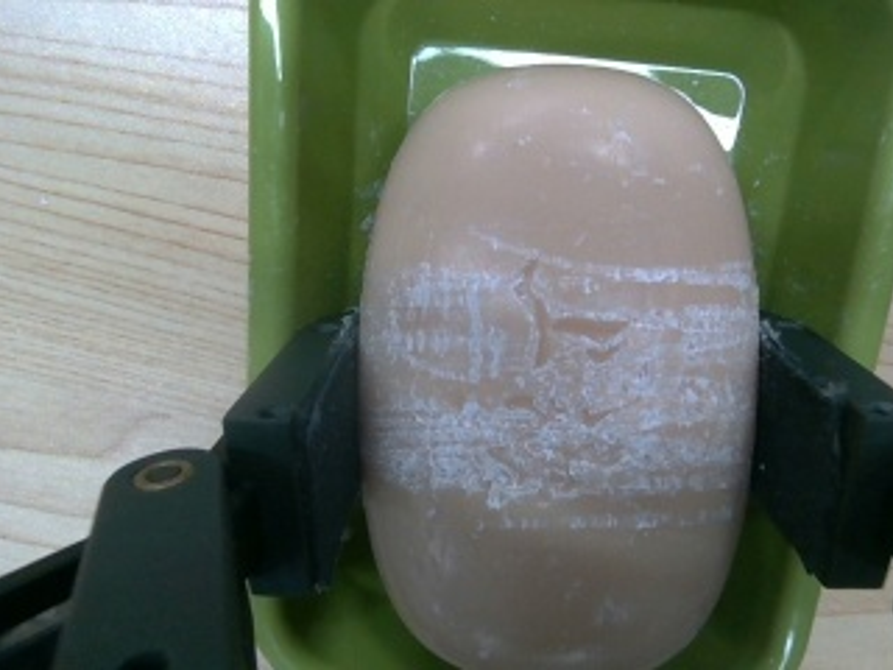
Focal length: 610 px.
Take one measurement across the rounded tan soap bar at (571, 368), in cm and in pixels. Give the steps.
Real size ≈ 5.1 cm
Edges: (364, 368), (754, 368)
Size in the image = 754 - 364 = 390 px
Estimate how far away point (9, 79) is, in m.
0.112
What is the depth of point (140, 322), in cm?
12.0
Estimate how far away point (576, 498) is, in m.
0.073
